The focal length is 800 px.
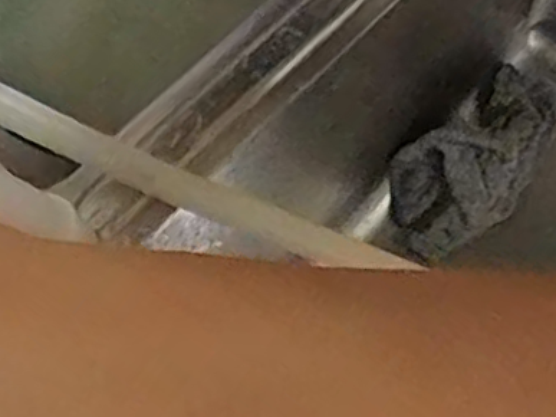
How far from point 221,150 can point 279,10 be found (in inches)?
3.39

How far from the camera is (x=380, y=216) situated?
2.010 ft

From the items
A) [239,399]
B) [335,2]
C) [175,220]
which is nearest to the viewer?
[239,399]

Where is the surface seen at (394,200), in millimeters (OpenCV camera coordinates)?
(90, -6, 618)

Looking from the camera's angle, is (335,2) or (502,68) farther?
(502,68)

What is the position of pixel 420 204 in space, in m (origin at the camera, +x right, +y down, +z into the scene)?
(0.109, -0.003, 0.612)

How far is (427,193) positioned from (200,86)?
268 mm

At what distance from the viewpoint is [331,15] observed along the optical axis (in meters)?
0.412

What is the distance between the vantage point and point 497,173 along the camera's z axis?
0.590 metres

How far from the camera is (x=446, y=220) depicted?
59.7 centimetres

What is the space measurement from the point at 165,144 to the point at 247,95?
0.048 meters

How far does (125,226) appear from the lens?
372 millimetres

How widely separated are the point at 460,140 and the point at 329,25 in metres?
0.225

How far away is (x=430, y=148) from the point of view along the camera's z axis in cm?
59.8

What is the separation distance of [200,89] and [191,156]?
0.038 m

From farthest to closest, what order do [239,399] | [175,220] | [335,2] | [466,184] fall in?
1. [466,184]
2. [335,2]
3. [175,220]
4. [239,399]

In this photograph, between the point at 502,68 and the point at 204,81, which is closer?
the point at 204,81

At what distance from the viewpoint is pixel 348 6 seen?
1.357 ft

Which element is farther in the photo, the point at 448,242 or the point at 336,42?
the point at 448,242

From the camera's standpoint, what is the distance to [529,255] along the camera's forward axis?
2.065 feet

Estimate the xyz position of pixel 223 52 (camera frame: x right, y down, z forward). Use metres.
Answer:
(-0.028, -0.080, 0.408)

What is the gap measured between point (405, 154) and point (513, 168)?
0.264 ft

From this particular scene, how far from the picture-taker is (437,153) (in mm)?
597
